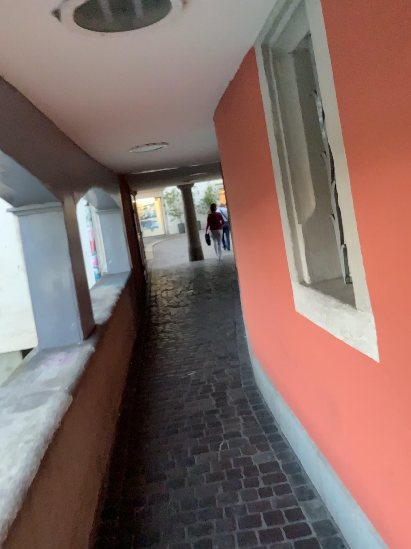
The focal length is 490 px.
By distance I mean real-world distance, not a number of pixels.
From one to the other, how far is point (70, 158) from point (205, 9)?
2002 mm

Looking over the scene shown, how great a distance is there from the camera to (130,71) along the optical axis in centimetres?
209

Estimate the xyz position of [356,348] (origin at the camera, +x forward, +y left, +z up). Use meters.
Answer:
(1.54, -0.47, -0.23)

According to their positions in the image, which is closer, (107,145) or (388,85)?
(388,85)

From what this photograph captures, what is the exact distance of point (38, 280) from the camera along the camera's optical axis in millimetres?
3020

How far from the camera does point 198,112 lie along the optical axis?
10.4 feet

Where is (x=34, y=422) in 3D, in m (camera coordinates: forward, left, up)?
(1.88, 0.65, -0.56)

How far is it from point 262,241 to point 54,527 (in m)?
1.71

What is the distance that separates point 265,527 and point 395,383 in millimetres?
1095

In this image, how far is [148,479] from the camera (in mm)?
2484

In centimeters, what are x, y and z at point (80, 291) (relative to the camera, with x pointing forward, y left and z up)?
(309, 79, -11)

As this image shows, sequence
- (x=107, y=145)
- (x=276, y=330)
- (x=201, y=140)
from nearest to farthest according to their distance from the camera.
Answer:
(x=276, y=330), (x=107, y=145), (x=201, y=140)

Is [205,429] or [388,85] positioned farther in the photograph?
[205,429]

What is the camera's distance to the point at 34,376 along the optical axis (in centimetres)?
248

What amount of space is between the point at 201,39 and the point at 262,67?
284 millimetres

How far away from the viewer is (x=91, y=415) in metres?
2.42

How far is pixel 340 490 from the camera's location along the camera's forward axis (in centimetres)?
186

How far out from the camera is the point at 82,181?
3.73 metres

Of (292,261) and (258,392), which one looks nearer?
(292,261)

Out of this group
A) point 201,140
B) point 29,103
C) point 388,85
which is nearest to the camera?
point 388,85

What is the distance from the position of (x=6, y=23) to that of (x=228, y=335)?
153 inches

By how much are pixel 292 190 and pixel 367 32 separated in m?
1.06

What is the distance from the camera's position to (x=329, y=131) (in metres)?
1.35
